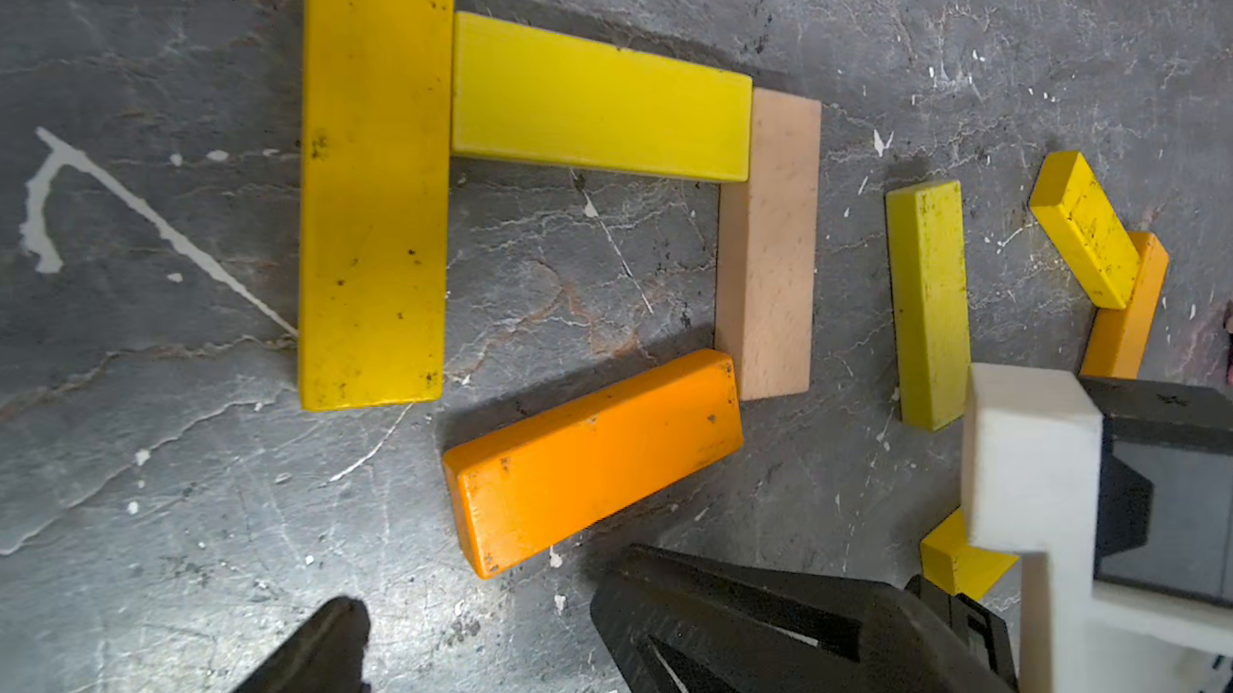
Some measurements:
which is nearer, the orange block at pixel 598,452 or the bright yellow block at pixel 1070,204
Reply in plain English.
Closer: the orange block
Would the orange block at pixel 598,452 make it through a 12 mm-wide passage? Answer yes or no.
no
